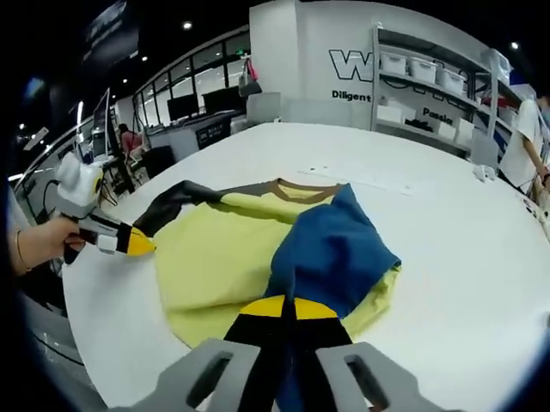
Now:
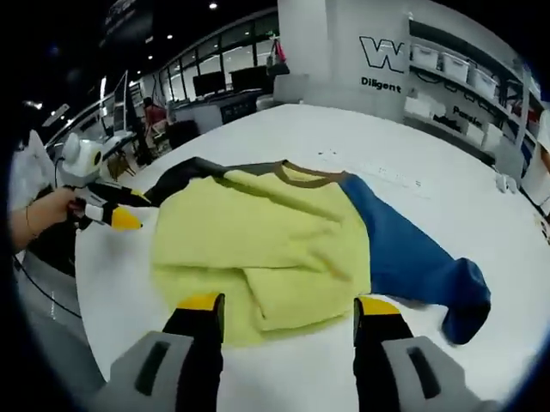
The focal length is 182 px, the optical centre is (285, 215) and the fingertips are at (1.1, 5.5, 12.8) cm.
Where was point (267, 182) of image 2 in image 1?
[269, 202]
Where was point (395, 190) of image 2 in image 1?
[387, 196]
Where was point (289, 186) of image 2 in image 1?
[291, 204]
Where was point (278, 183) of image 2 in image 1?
[280, 202]
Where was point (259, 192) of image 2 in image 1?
[264, 214]
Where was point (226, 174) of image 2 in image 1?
[223, 198]
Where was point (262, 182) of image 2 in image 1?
[265, 203]
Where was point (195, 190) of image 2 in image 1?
[192, 217]
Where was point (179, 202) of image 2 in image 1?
[174, 231]
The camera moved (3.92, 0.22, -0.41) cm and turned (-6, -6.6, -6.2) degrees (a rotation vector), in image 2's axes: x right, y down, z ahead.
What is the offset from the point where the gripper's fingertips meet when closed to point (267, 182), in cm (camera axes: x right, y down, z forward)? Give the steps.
Match in image 1: (269, 202)
Lens distortion: small
Without the rotation = (269, 202) rotated by (6, 6.6, 6.2) degrees = (292, 182)
Shift in x = 292 - 267 = 25 px
Pixels from centre = 292 - 285 = 7 px
Depth = (focal length * move right - pixels from centre * move ahead) / shift = (182 * 3.92 - 7 * (-0.41)) / 25 = (713.44 - (-2.87)) / 25 = 716.31 / 25 = 28.7 cm
Right of the camera = (x - centre x) * depth / focal length = (267 - 285) * 28.7 / 182 = -2.8 cm
Down from the camera = (y - centre y) * depth / focal length = (182 - 215) * 28.7 / 182 = -5.2 cm
From the fingertips = (right, down, depth) - fingertips = (-2.8, -5.2, 28.7) - (1.1, 5.5, 12.8) = (-3.9, -10.7, 15.9) cm
Between the fingers? no
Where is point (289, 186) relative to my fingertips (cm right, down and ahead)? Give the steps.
Match in image 1: (291, 204)
Lens distortion: small
Without the rotation = (291, 204) rotated by (6, 6.6, 6.2) degrees = (315, 186)
Shift in x = 315 - 289 = 26 px
Pixels from centre = 315 - 285 = 30 px
Depth = (focal length * move right - pixels from centre * move ahead) / shift = (182 * 3.92 - 30 * (-0.41)) / 26 = (713.44 - (-12.3)) / 26 = 725.74 / 26 = 27.9 cm
Right of the camera = (x - centre x) * depth / focal length = (289 - 285) * 27.9 / 182 = 0.6 cm
Down from the camera = (y - centre y) * depth / focal length = (186 - 215) * 27.9 / 182 = -4.4 cm
From the fingertips = (right, down, depth) - fingertips = (0.6, -4.4, 27.9) - (1.1, 5.5, 12.8) = (-0.5, -9.9, 15.1) cm
Between the fingers? no
